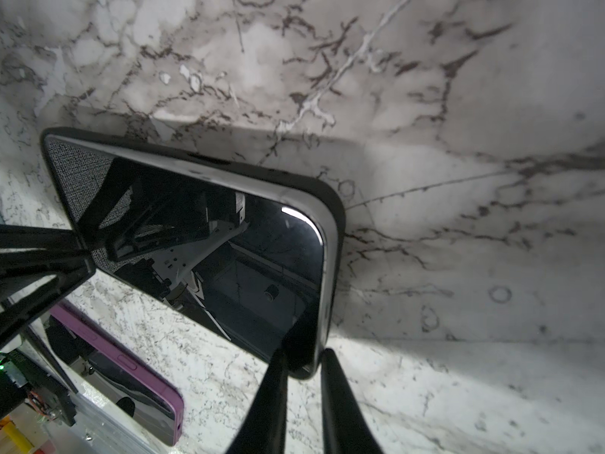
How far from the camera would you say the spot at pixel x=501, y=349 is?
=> 8 cm
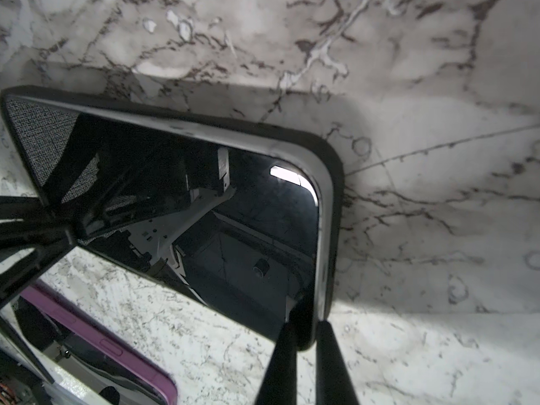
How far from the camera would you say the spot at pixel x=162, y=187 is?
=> 11 cm
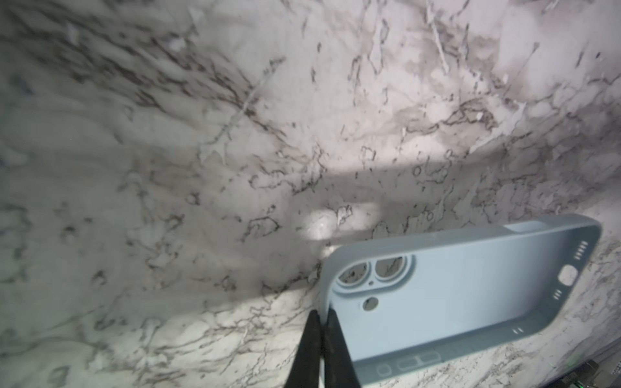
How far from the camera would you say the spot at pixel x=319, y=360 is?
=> 7 cm
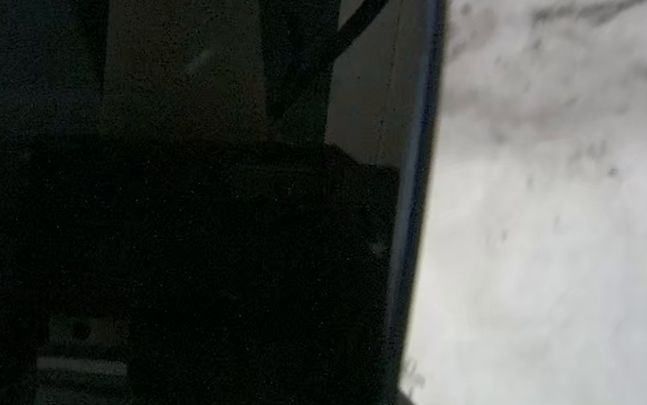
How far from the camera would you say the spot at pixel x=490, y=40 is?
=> 15 cm
